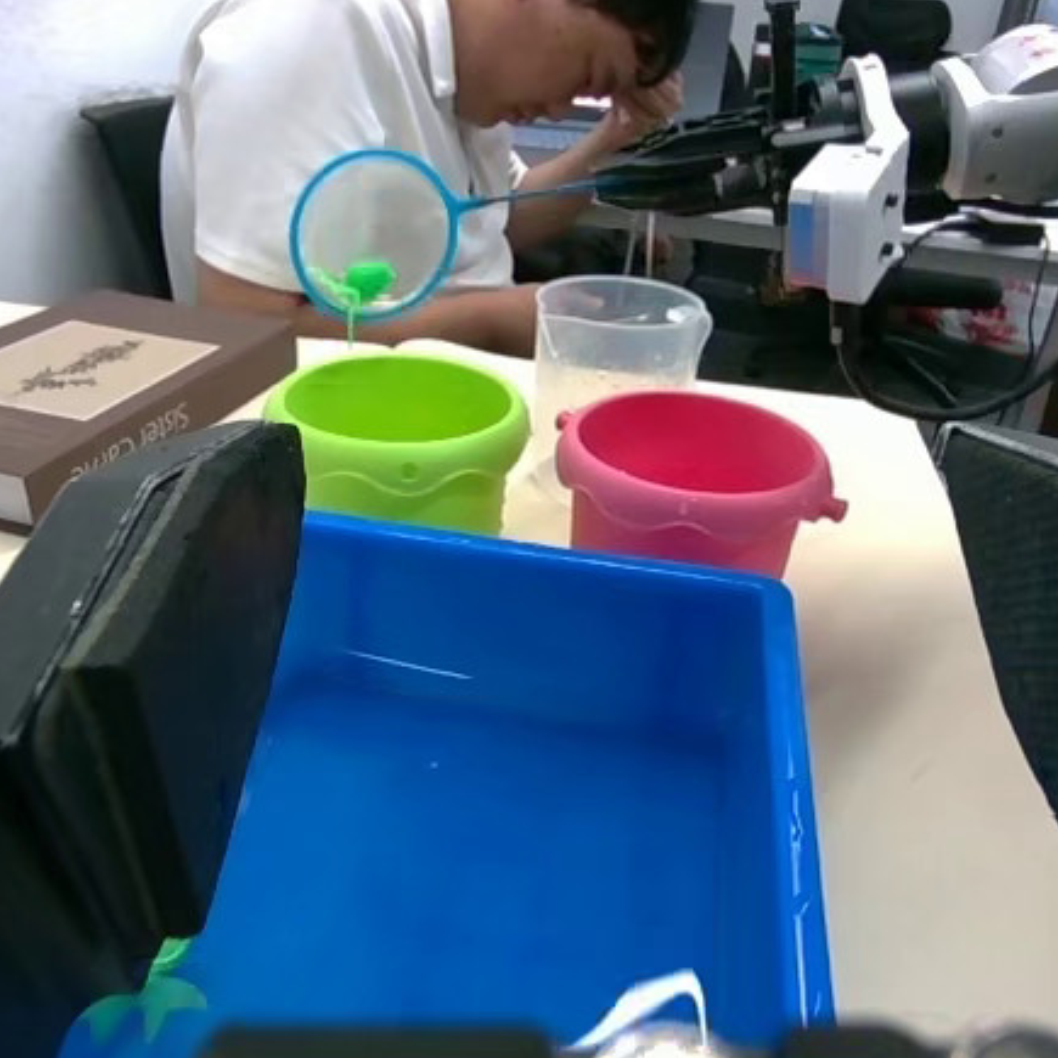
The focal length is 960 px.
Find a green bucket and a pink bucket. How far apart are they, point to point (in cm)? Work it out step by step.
Green bucket: pixel (429, 458), depth ≈ 36.6 cm
Pink bucket: pixel (689, 451), depth ≈ 42.7 cm
Gap in the image plane ≈ 10.9 cm
Depth gap = 42.7 - 36.6 = 6.1 cm
Total distance = sqrt(gap in the image plane^2 + depth gap^2) = sqrt(10.9^2 + 6.1^2) = 12.5 cm
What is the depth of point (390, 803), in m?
0.30
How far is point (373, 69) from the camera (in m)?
0.83
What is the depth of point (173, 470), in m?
0.07
